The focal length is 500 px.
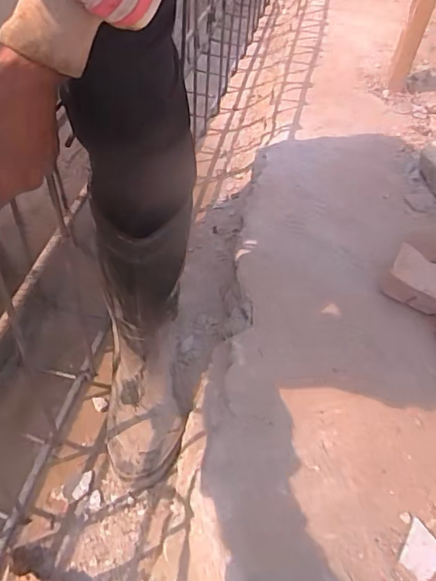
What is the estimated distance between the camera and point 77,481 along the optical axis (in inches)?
27.17

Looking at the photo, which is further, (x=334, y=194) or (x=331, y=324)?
(x=334, y=194)

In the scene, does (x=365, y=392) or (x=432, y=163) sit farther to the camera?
(x=432, y=163)

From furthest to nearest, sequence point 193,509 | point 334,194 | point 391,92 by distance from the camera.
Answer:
point 391,92, point 334,194, point 193,509

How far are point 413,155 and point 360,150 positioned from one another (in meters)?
0.109

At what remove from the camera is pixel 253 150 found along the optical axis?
1151 mm

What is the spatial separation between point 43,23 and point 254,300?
0.509 metres

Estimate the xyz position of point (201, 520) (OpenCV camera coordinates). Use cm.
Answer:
(-1.7, 22.7, 53.2)

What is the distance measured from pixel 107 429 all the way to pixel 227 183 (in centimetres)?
60.6

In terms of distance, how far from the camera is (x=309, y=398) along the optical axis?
2.150 feet

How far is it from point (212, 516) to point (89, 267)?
45.3 cm

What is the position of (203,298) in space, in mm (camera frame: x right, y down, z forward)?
(-27, 11, 911)

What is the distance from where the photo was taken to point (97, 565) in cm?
63.4

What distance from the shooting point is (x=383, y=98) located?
47.95 inches

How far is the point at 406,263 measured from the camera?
2.589 feet

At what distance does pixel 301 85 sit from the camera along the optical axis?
121.2 cm

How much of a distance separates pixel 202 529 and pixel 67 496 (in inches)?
8.98

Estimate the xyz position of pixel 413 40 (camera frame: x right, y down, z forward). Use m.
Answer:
(0.475, -0.605, 1.141)

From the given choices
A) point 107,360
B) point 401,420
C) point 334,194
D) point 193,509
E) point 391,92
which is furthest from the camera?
point 391,92

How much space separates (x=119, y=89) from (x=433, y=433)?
54.5 centimetres

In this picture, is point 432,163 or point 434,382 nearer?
point 434,382

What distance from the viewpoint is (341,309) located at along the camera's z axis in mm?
765

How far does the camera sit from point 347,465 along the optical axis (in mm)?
598
